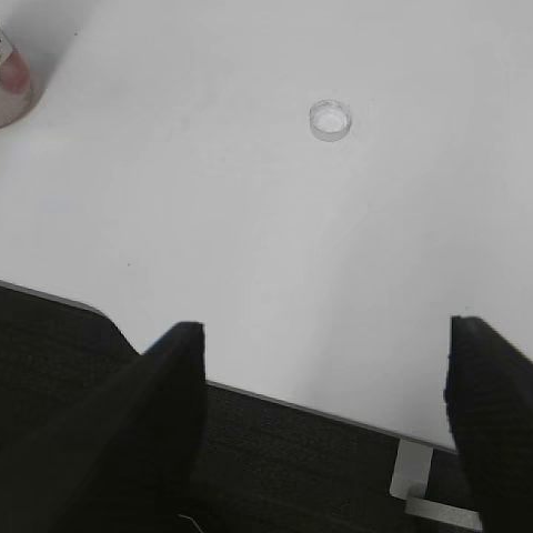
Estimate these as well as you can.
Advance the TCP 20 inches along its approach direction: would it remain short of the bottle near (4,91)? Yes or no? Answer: No
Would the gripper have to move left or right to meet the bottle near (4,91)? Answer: Looks like left.
